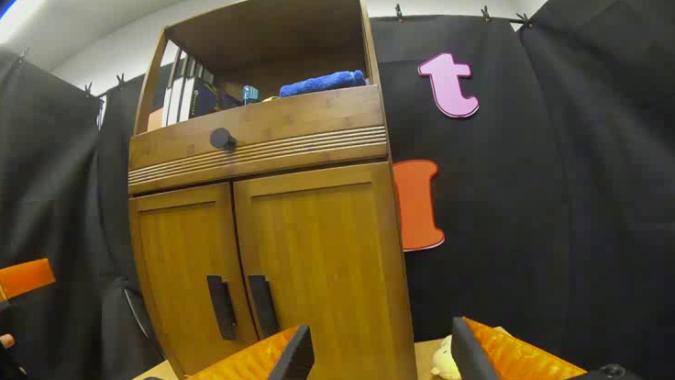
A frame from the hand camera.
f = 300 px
Q1. What is the depth value of the spot at [217, 121]?
A1. ~54.6 cm

Q2. What's the distance to the spot at [502, 70] from the camera position?
A2. ~97.2 cm

Q3. Work out how far the spot at [247, 325] is from the camera's viewpoint.
A3. ~49.7 cm

Q4. 30 cm — is the spot at [303, 245] closer than that to the camera?
A4. nope

Q5. Tell me how far into the scene the spot at [514, 326] sits, measured from the camera.
A5. ~83.0 cm

Q6. Need the closer of the spot at [561, 206] and the spot at [440, 3] to the camera.
A6. the spot at [561, 206]

